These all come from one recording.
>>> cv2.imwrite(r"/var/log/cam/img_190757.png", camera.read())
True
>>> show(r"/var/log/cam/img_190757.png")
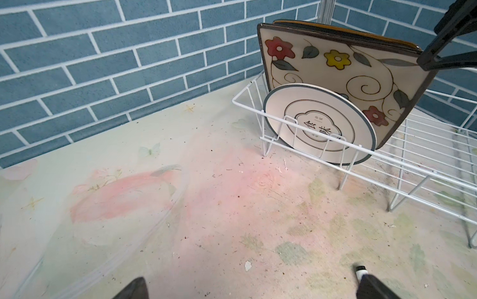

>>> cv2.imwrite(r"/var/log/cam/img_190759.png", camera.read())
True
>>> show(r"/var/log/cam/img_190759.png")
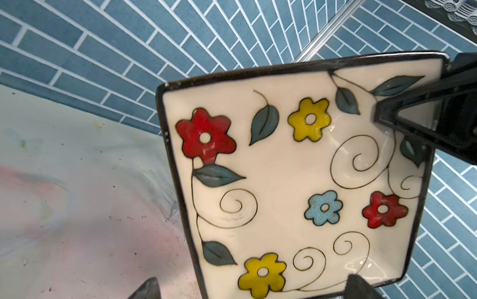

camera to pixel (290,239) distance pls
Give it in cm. 17.8
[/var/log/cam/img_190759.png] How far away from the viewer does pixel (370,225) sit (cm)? 18.1
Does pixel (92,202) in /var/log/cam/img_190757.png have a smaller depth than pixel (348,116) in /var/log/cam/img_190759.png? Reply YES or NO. NO
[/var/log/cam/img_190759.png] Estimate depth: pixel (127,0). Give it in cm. 40.4
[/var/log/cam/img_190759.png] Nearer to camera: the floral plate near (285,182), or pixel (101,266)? floral plate near (285,182)
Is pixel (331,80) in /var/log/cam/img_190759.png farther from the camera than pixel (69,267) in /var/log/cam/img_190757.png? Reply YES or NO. NO
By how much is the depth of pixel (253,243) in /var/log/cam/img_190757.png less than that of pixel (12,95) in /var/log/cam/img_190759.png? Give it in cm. 5.2
